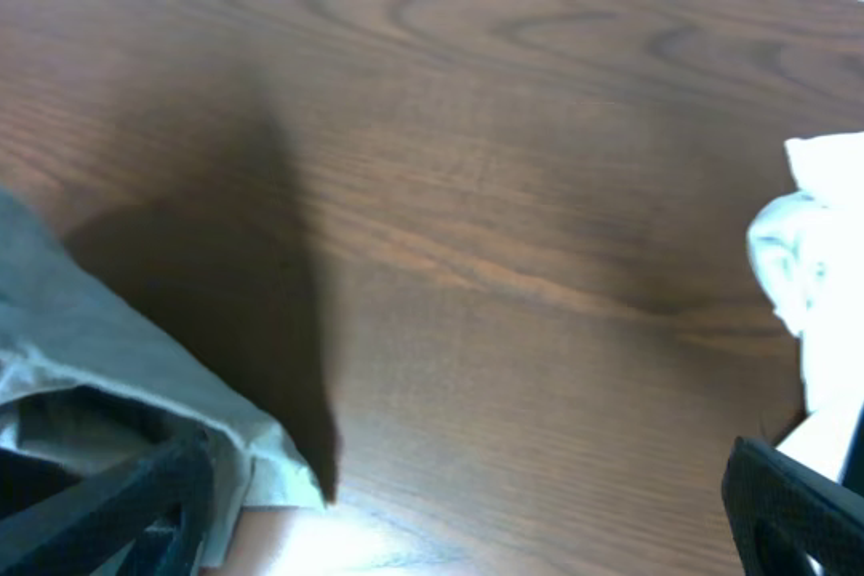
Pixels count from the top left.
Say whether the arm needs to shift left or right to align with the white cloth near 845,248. My answer: right.
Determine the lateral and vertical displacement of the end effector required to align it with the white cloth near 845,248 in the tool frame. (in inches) It's 10.6 in to the right and 2.3 in down in the gripper's frame.
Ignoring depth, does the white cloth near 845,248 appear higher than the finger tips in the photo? Yes.
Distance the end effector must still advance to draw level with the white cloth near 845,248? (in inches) Approx. 11.0 in.
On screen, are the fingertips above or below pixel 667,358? In the camera image, the fingertips are below pixel 667,358.
